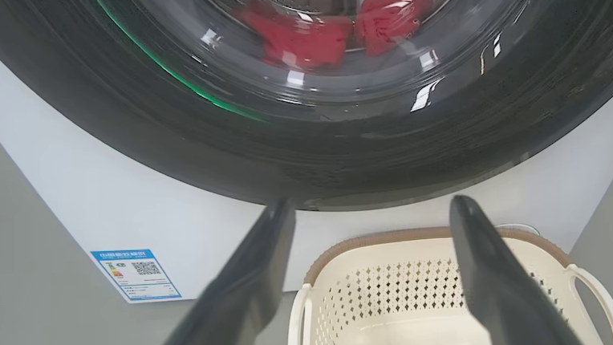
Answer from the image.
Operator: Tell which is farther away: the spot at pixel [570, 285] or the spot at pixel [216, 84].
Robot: The spot at pixel [570, 285].
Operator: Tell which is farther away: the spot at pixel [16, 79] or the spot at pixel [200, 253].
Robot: The spot at pixel [200, 253].
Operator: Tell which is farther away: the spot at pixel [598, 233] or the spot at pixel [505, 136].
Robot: The spot at pixel [598, 233].
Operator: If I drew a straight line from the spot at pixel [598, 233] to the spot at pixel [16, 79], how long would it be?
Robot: Approx. 77.3 cm.
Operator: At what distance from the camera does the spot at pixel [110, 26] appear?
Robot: Approx. 29.3 cm.
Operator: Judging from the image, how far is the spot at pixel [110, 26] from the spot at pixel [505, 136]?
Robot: Approx. 30.8 cm.
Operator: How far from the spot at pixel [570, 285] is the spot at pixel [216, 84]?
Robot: Approx. 41.1 cm.
